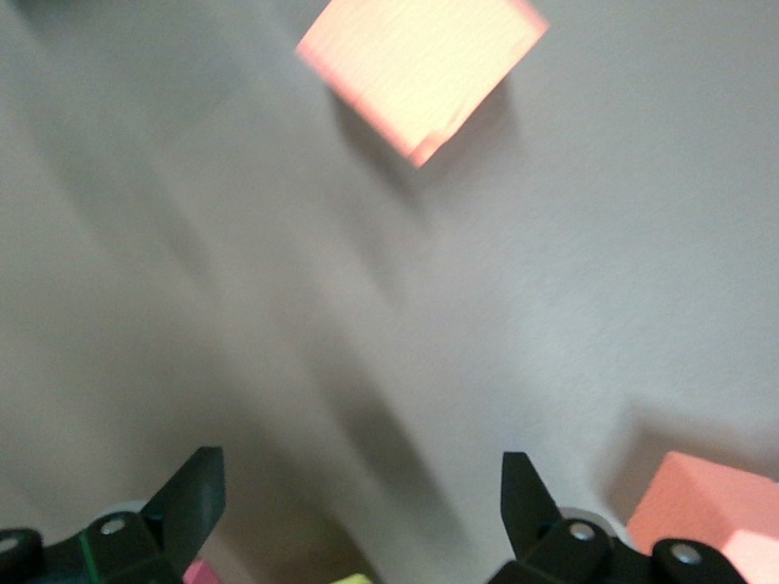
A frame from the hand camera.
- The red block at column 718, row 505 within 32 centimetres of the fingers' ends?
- yes
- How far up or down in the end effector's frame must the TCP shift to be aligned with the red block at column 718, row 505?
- down: 4.5 centimetres
